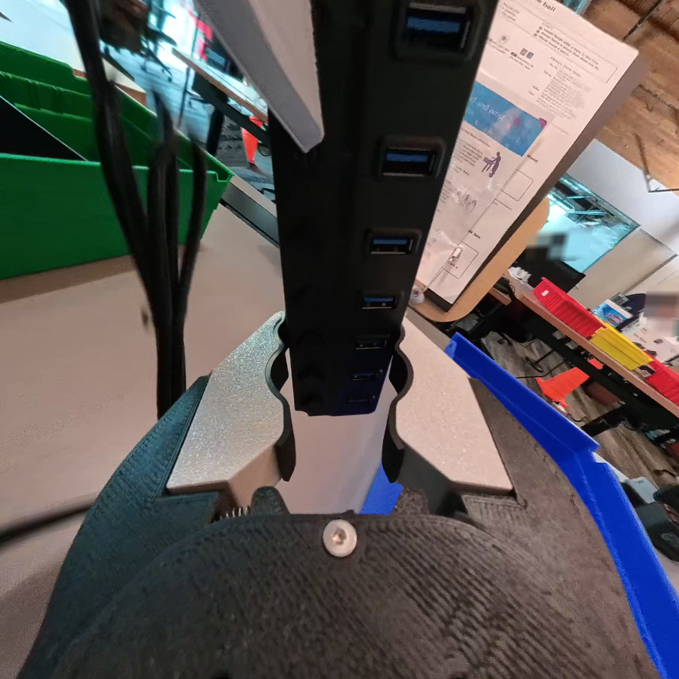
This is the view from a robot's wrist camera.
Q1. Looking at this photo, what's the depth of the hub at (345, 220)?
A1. 8.0cm

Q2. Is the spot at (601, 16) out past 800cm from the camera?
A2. no

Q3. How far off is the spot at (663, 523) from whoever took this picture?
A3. 44.6cm

